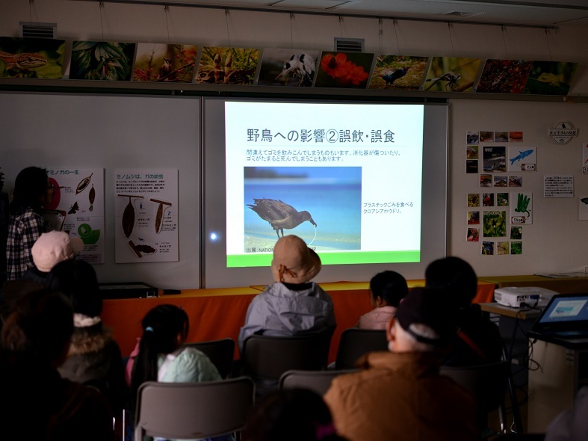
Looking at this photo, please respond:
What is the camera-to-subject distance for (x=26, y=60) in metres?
4.72

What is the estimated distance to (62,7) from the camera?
485 centimetres

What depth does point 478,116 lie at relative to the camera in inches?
229

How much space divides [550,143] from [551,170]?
249 mm

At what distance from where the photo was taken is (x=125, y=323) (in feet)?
15.5

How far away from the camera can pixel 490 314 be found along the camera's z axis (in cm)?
486

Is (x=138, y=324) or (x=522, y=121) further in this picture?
(x=522, y=121)

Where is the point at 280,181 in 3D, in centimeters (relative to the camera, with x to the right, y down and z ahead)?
(-11, -32, 536)

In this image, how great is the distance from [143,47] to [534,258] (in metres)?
3.92

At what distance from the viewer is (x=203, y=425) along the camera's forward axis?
2433 millimetres

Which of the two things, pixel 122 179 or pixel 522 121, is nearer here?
pixel 122 179

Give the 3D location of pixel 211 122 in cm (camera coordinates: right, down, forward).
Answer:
(-66, -77, 519)

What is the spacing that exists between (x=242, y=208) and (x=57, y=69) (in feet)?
5.68

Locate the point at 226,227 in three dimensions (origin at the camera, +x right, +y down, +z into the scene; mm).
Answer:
(-541, 57, 5262)

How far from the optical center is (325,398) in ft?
5.65

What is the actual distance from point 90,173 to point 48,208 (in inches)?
16.0

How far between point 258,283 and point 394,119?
71.2 inches

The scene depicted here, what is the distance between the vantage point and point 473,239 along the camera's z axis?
5.86 metres

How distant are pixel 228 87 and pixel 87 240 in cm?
162

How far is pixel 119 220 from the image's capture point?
16.5ft
